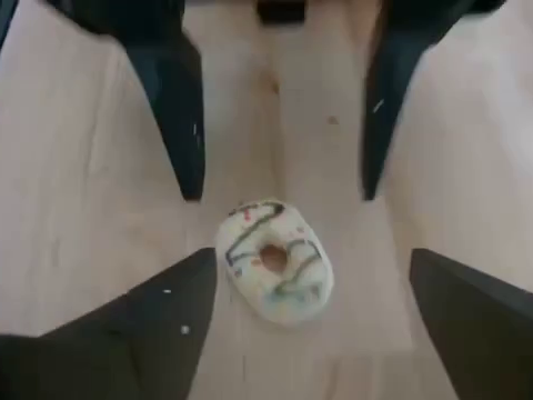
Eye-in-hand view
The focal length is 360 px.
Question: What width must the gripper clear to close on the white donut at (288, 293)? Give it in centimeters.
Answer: ~3.8 cm

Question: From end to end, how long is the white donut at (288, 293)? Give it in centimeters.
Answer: ~5.3 cm

